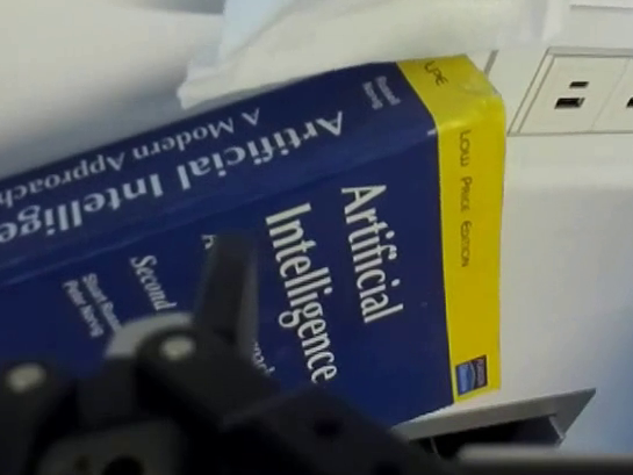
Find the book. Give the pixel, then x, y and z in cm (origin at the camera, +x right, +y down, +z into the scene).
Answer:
(142, 223), at (-5.3, -0.5, 26.2)

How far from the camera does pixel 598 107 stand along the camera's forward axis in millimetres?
356

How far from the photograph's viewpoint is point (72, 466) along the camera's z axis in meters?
0.111

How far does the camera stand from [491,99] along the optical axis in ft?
0.912

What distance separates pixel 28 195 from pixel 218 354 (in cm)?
18.0

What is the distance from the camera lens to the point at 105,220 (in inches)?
10.34

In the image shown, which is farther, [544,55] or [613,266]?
[613,266]

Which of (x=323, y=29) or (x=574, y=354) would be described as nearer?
(x=323, y=29)

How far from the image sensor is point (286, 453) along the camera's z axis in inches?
3.53

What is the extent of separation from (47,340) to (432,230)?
0.452ft

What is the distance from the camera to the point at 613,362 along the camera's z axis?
0.548 meters

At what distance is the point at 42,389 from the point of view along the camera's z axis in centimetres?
10.7

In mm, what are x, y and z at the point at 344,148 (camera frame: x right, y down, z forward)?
(9, -29, 270)

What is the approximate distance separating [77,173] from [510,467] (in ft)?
0.692

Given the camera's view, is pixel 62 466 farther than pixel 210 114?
No

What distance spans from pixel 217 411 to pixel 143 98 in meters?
0.196

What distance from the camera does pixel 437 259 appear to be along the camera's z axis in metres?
0.324

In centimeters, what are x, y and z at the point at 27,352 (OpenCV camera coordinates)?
(-9.5, 3.7, 28.5)
